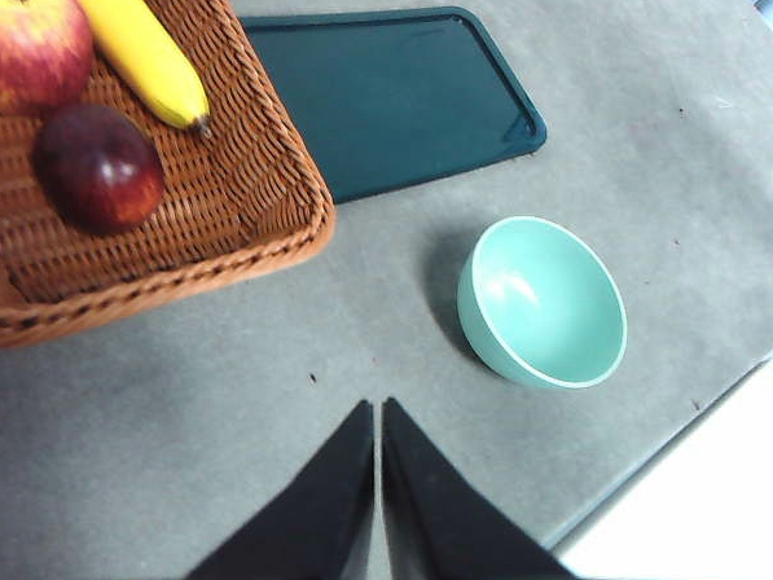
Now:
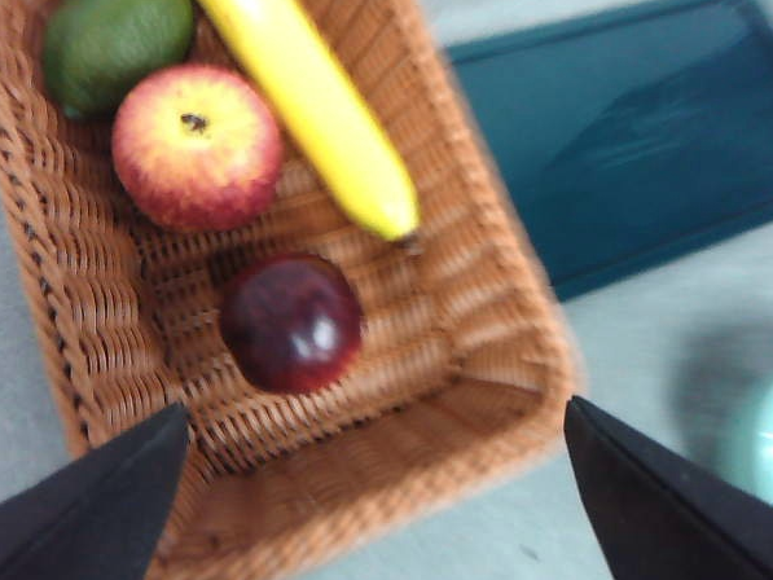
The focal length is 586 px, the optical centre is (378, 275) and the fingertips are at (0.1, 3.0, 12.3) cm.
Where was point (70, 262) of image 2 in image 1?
out of view
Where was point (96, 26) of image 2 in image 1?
out of view
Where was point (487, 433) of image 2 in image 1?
[266, 242]
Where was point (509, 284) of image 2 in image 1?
[284, 147]
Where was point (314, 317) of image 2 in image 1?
[119, 148]
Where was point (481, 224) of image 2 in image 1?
[259, 105]
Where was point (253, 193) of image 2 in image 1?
[66, 61]
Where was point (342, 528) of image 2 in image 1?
[137, 287]
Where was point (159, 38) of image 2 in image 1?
out of view
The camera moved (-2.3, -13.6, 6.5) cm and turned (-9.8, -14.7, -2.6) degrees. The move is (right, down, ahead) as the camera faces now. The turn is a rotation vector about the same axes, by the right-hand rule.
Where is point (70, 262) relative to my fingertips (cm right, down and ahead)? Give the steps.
In image 1: out of view, so can't triangulate
Depth by eye ≈ 23.5 cm
Right of the camera = (x - centre x) × depth / focal length = (70 - 378) × 23.5 / 586 = -12.4 cm
Down from the camera = (y - centre y) × depth / focal length = (262 - 275) × 23.5 / 586 = -0.5 cm
Offset = (right, down, depth) - fingertips = (-12.4, -0.5, 23.5) - (0.1, 3.0, 12.3) = (-12.5, -3.5, 11.2) cm
Between the fingers? no
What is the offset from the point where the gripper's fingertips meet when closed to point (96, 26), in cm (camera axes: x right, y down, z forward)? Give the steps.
In image 1: out of view, so can't triangulate
Depth by eye ≈ 25.4 cm
Right of the camera ≈ -12.1 cm
Down from the camera ≈ -10.7 cm
Offset = (right, down, depth) - fingertips = (-12.1, -10.7, 25.4) - (0.1, 3.0, 12.3) = (-12.2, -13.7, 13.1) cm
Between the fingers? no
